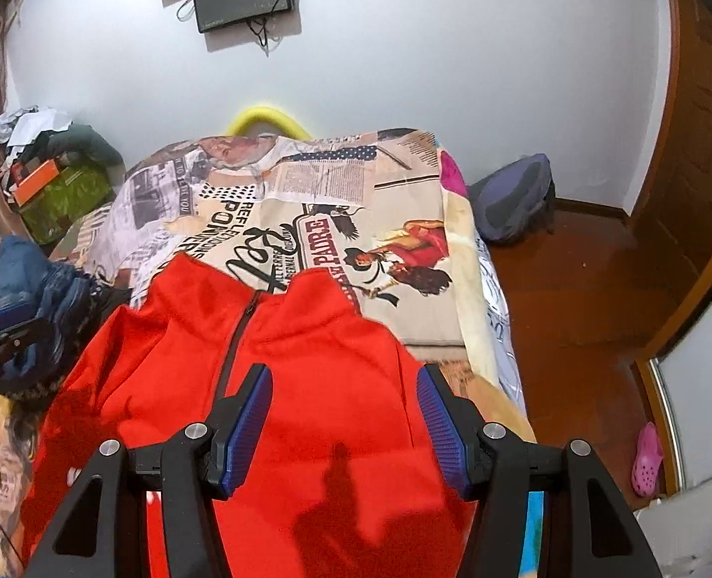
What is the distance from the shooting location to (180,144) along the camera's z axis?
1.965 feet

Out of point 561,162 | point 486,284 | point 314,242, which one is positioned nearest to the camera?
point 314,242

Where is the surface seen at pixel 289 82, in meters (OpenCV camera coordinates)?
(-0.266, -0.864, 1.050)

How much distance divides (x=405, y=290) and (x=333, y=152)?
34.6 centimetres

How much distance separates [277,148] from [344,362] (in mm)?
540

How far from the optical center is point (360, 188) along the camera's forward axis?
0.541 metres

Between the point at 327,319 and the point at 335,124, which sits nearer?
the point at 327,319

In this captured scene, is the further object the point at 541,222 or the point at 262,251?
the point at 541,222

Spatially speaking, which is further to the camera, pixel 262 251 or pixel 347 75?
pixel 347 75

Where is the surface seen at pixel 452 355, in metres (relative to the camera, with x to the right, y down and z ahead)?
(0.102, 0.070, 0.306)

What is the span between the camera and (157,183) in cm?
51.9

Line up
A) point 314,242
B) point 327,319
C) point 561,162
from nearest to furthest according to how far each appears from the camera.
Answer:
point 327,319, point 314,242, point 561,162

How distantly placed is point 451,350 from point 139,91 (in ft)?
5.358

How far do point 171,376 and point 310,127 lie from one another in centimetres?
125.5

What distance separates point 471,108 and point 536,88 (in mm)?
351

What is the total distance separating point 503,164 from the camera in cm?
130.5

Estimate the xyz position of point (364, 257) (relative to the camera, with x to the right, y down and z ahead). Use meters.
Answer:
(0.013, -0.046, 0.450)

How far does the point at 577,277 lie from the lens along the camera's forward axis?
3.557 feet

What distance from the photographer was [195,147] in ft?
1.934

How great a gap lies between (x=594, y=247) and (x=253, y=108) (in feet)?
5.765

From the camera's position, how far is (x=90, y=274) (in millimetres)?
432

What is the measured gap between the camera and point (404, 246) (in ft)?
1.550

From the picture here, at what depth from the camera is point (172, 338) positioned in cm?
26.7
